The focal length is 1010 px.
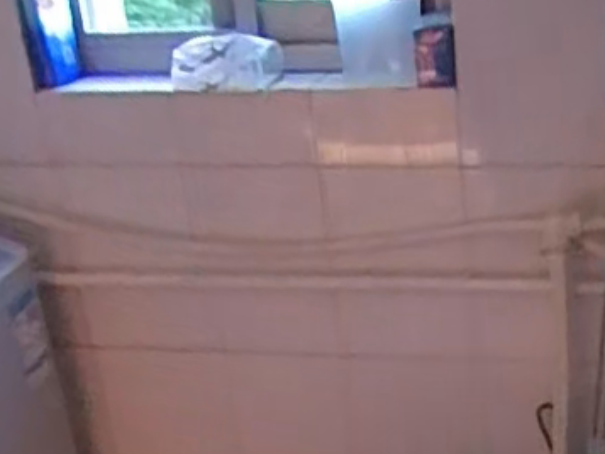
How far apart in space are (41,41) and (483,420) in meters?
0.844

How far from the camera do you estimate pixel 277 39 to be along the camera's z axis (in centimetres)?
143.3

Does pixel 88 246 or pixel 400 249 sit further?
pixel 88 246

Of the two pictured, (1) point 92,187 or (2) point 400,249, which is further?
(1) point 92,187

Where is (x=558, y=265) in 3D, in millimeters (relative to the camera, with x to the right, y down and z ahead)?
(334, 50, 1290)

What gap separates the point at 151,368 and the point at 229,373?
0.132 m

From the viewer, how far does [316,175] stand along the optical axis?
140.5 centimetres

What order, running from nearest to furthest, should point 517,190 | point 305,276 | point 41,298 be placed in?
point 517,190 < point 305,276 < point 41,298

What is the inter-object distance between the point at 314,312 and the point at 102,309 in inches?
13.25

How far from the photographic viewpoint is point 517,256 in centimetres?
133.2

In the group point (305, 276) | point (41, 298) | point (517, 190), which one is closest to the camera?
point (517, 190)

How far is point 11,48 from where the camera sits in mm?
1513

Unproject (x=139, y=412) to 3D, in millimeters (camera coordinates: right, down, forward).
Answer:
(-253, 293, 1649)

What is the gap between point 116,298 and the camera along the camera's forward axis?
156.5 centimetres

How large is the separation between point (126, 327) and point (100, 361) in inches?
3.55

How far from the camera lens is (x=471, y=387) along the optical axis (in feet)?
4.803

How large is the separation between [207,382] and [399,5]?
64.4 centimetres

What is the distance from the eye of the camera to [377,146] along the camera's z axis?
4.502 ft

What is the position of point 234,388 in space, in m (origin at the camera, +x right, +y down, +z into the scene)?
(-0.101, 0.247, 1.570)

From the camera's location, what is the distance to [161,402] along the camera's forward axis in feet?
5.349

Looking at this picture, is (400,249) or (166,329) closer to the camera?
(400,249)

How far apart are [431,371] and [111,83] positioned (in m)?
0.618

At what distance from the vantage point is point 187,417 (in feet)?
5.329
